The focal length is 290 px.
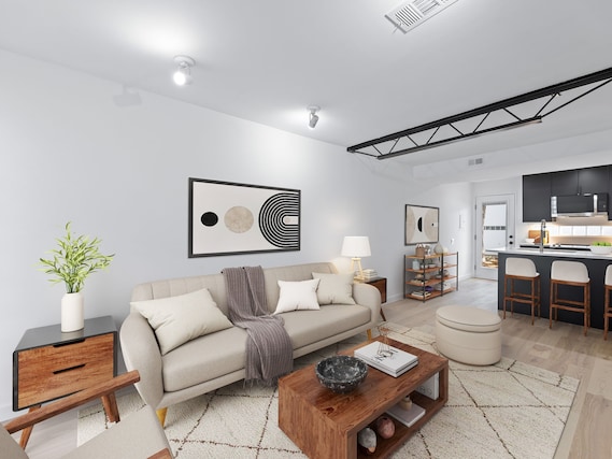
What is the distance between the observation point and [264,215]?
3577 mm

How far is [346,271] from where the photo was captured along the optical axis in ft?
14.7

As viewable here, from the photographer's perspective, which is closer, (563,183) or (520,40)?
(520,40)

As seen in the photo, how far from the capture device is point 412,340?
341cm

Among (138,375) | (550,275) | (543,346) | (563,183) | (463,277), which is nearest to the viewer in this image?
(138,375)

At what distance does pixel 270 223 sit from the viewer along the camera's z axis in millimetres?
3631

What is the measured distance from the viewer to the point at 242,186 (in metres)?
3.41

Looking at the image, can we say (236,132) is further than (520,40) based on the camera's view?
Yes

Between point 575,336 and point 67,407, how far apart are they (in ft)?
16.0

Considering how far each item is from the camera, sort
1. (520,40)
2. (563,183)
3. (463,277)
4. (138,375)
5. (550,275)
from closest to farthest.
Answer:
(138,375), (520,40), (550,275), (563,183), (463,277)

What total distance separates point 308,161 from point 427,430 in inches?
128

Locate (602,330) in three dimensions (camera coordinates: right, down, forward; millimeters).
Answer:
(3835, 1305, 3571)

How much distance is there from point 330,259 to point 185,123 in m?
2.57

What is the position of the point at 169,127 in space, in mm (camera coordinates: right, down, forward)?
(-1350, -1016, 2957)

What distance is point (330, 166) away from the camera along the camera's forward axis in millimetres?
4346

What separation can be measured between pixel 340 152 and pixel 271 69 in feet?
7.41

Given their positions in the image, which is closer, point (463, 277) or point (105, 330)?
point (105, 330)

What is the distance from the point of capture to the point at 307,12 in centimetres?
174

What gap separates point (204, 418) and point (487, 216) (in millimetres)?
7779

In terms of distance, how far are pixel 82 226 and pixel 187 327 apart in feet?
4.14

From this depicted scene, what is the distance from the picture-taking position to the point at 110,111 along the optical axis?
2.66m

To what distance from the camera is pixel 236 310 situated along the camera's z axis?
2.93m

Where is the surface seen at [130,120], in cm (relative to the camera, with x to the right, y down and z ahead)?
(-160, -100, 275)
